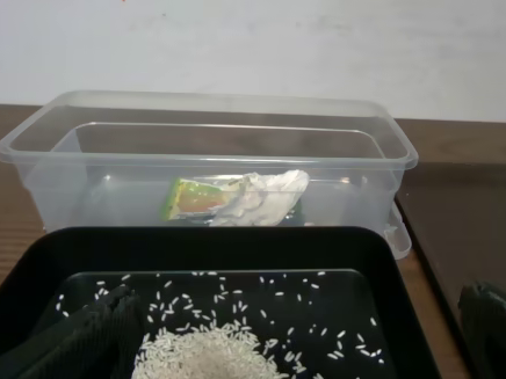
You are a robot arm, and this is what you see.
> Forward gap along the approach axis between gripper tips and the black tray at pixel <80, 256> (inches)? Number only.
6.6
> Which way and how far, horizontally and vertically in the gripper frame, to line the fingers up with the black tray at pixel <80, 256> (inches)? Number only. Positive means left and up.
6.9, -4.8
